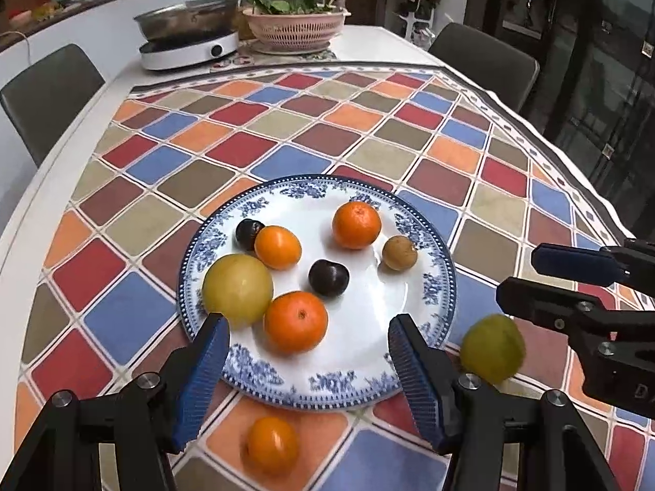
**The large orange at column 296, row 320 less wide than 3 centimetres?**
No.

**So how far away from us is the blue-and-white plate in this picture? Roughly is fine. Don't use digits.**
Nineteen centimetres.

